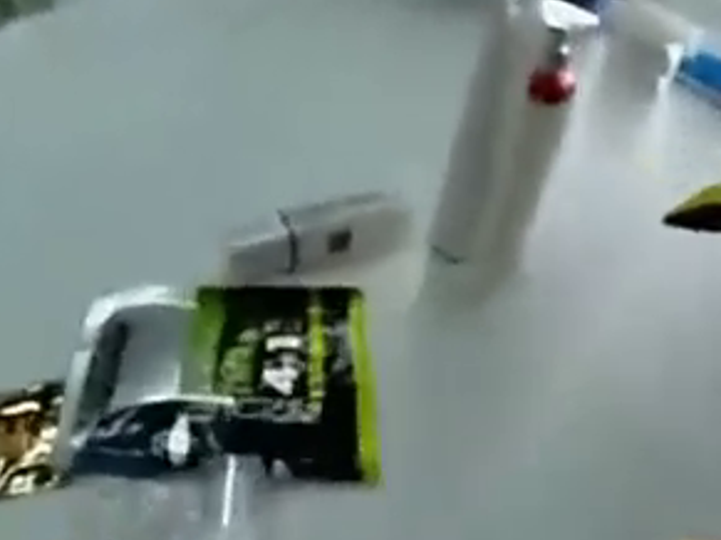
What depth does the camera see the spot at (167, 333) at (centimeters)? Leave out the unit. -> 27.0
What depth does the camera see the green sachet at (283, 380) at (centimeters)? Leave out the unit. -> 25.6
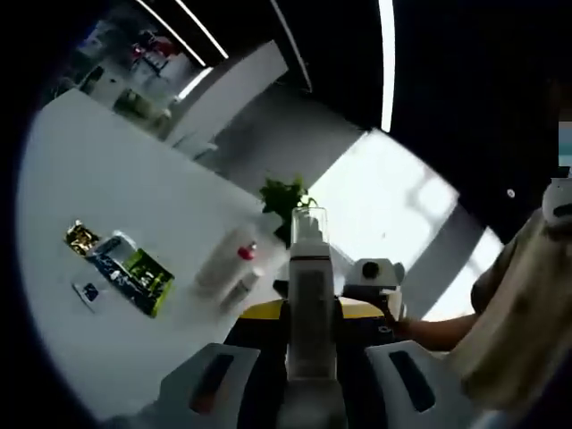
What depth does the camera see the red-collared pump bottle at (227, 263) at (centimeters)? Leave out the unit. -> 33.3
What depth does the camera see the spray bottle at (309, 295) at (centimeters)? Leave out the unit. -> 10.0
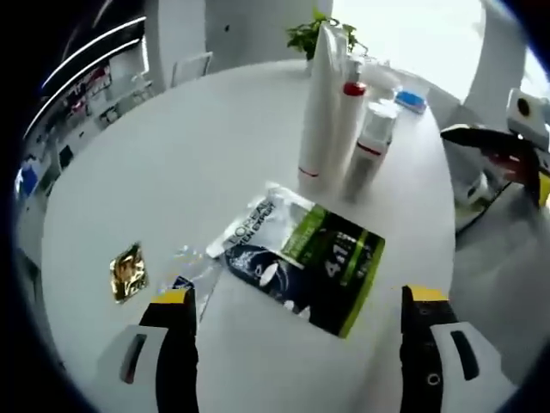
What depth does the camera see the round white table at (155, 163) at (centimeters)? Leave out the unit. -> 25.3
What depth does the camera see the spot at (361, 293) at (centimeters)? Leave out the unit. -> 15.7
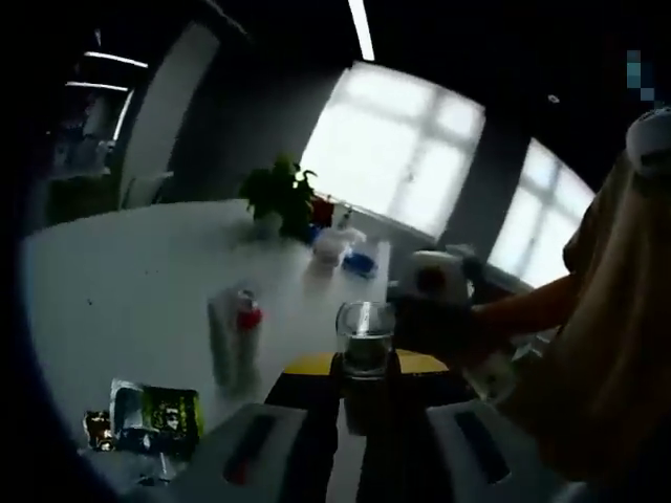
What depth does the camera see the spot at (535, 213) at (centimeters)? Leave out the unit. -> 194.0
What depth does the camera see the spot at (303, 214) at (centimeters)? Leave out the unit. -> 100.4
